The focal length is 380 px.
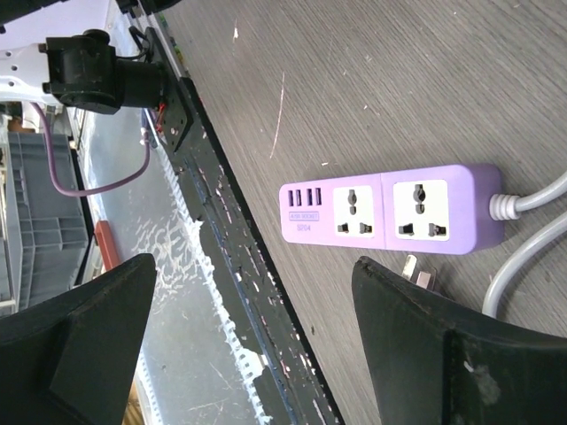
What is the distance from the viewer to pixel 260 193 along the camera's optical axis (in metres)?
0.39

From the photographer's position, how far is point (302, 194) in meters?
0.30

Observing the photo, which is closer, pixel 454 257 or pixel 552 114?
pixel 552 114

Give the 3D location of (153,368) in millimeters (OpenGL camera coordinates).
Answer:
(-238, -287, -682)

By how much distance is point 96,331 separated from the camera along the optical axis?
94 millimetres

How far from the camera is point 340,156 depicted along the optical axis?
30.6cm

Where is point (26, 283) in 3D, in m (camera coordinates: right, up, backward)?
(-0.782, -0.217, -1.105)

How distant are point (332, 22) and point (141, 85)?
0.30 meters

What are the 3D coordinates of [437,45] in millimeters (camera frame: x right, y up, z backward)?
(93, 102, -239)

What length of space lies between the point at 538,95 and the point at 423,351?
0.18m

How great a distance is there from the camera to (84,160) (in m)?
0.98

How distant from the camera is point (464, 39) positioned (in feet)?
0.74

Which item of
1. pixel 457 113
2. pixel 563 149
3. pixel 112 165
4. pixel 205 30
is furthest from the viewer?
pixel 112 165

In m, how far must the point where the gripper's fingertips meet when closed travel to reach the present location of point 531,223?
0.15

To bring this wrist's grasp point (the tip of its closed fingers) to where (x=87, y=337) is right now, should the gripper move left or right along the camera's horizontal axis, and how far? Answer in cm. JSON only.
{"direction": "left", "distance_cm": 3.5}

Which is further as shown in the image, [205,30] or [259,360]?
[205,30]

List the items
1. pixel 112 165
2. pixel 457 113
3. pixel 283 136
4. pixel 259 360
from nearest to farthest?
pixel 457 113, pixel 283 136, pixel 259 360, pixel 112 165

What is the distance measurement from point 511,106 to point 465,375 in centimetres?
18.8

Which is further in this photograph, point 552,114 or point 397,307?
point 552,114

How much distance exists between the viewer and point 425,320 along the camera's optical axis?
86 millimetres

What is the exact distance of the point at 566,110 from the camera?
193 millimetres

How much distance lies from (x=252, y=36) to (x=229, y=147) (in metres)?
0.12

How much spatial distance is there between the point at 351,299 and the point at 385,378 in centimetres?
20.0

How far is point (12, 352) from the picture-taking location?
6.2 centimetres

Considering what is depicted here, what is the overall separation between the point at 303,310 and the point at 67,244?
0.91m

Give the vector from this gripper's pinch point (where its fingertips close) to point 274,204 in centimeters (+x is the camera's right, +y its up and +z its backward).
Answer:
(0.3, 2.7, -22.7)

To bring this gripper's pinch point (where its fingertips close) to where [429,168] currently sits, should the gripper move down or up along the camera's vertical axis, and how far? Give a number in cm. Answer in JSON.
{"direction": "up", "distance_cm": 4.4}
